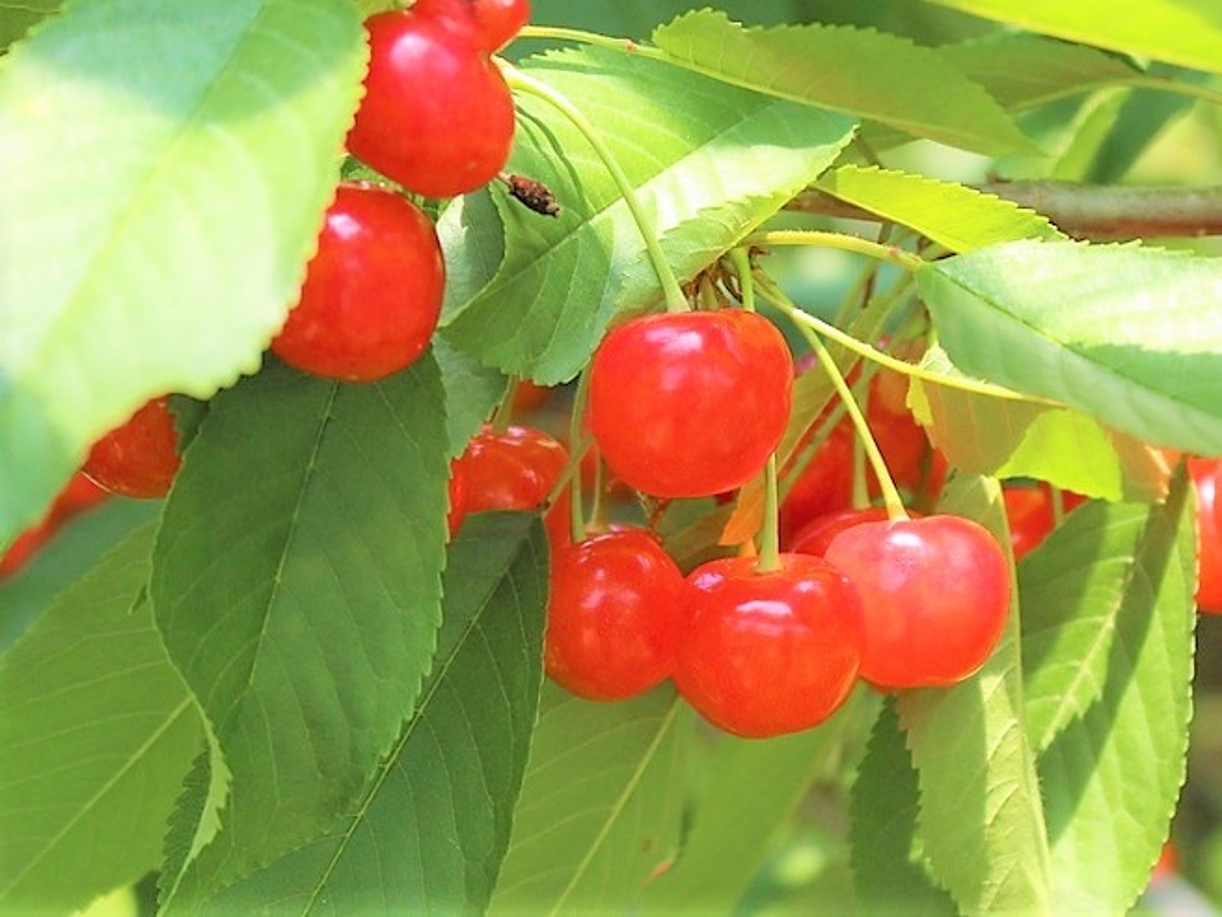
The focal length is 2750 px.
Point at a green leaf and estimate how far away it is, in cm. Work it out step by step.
Location: (304, 593)
Edges: (263, 862), (334, 384)
Span in the image = √((334 − 263)² + (862 − 384)²) = 483 px
Actual span ≈ 5.1 cm
Depth = focal length × actual span ÷ span in the image = 2750 × 5.1 ÷ 483 = 29.0 cm
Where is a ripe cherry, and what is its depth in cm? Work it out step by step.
Location: (690, 399)
Edges: (597, 438), (790, 360)
Span in the image = √((790 − 597)² + (438 − 360)²) = 208 px
Actual span ≈ 2.2 cm
Depth = focal length × actual span ÷ span in the image = 2750 × 2.2 ÷ 208 = 29.1 cm
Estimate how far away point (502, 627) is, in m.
0.318
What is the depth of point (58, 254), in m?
0.240
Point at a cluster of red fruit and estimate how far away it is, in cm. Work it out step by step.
Location: (738, 601)
Edges: (487, 433), (962, 679)
Span in the image = √((962 − 487)² + (679 − 433)²) = 535 px
Actual span ≈ 6.0 cm
Depth = focal length × actual span ÷ span in the image = 2750 × 6.0 ÷ 535 = 30.8 cm
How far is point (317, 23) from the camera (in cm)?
25.9
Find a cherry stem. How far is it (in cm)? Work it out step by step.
Location: (613, 172)
Edges: (500, 58), (690, 308)
Span in the image = √((690 − 500)² + (308 − 58)²) = 314 px
Actual span ≈ 3.4 cm
Depth = focal length × actual span ÷ span in the image = 2750 × 3.4 ÷ 314 = 29.8 cm
